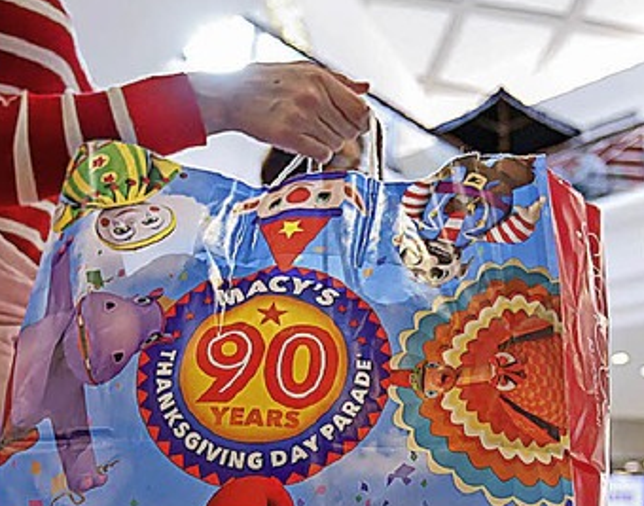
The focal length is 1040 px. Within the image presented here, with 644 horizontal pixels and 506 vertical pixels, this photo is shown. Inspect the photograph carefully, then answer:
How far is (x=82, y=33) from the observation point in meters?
5.11

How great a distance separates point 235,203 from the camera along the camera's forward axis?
2.35 ft

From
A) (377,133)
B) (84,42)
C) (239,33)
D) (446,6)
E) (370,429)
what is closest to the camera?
(370,429)

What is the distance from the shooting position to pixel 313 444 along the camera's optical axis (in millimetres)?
601

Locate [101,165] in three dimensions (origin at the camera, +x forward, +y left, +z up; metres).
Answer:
(0.72, 0.15, 0.06)

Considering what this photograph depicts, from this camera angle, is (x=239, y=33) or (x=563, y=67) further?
(x=563, y=67)

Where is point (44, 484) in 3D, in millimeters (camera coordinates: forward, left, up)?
(631, 165, -138)

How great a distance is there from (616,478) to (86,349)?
18952 mm

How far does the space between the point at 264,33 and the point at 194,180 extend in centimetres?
1085

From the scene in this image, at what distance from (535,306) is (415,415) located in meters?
0.10

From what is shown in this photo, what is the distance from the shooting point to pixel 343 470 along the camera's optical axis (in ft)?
1.94

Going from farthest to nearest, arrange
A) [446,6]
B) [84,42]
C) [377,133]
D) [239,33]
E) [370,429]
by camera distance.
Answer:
[446,6]
[239,33]
[84,42]
[377,133]
[370,429]

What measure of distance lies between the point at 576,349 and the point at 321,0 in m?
14.0

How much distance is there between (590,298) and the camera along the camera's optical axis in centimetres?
69

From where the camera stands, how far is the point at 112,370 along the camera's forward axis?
0.65m

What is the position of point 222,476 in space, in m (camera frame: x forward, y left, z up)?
(0.60, 0.06, -0.13)

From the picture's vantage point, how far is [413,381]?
61cm

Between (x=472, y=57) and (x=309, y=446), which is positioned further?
(x=472, y=57)

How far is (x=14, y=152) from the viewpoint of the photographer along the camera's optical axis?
74 centimetres

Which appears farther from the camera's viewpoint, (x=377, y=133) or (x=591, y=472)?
(x=377, y=133)

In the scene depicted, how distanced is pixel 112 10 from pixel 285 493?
4.67 meters

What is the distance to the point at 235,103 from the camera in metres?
0.77

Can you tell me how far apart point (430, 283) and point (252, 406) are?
0.44ft
